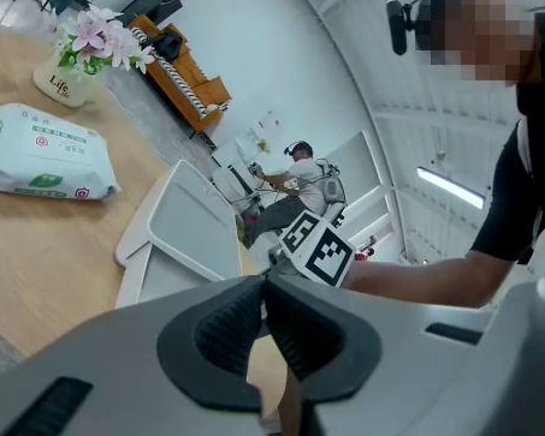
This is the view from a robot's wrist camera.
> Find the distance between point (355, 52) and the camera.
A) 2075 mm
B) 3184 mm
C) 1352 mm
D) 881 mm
A
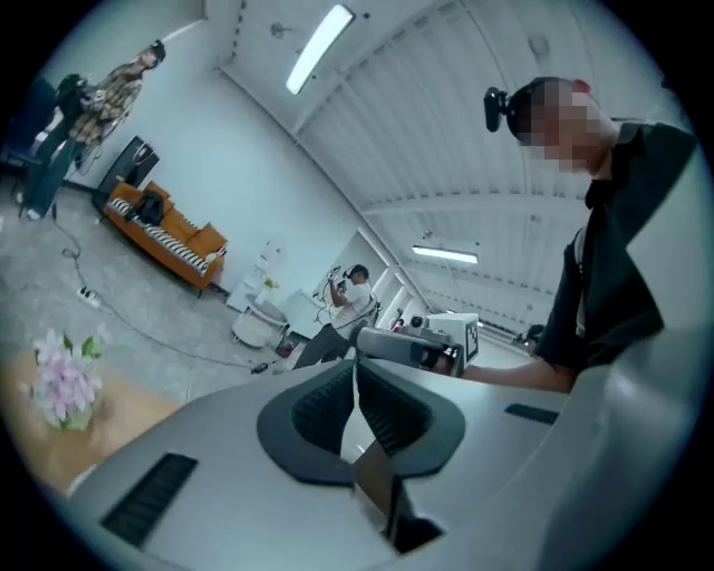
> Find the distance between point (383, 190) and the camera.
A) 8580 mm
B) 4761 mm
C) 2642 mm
C
